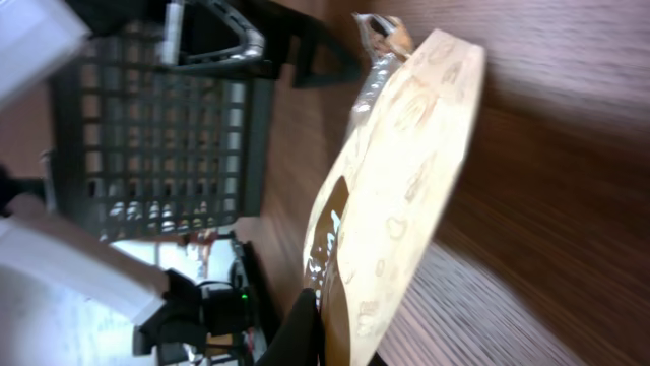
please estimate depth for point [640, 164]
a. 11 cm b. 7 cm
a
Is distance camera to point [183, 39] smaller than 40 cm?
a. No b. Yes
b
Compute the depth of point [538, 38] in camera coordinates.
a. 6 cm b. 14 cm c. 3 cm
b
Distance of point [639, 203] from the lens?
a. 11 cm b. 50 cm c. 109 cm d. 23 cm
a
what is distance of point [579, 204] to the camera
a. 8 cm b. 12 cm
b
